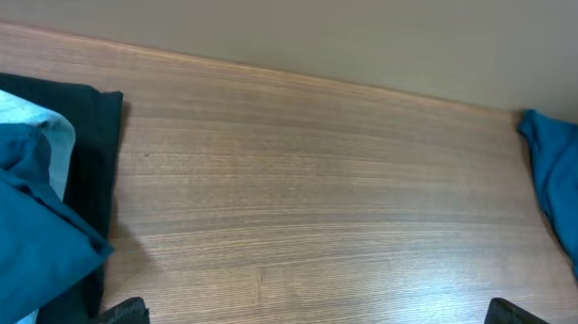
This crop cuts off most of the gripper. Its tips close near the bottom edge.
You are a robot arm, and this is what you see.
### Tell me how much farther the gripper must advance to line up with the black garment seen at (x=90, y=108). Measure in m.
0.290 meters

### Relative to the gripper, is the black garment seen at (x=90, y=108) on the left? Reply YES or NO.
YES

